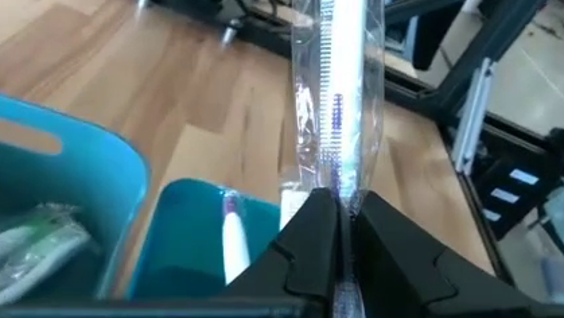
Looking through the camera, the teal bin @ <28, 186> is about 254 mm away.
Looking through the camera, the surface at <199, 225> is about 265 mm away.
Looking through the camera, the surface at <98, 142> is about 232 mm away.
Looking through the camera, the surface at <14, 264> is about 215 mm away.
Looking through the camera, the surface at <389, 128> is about 542 mm away.
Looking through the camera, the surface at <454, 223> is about 444 mm away.
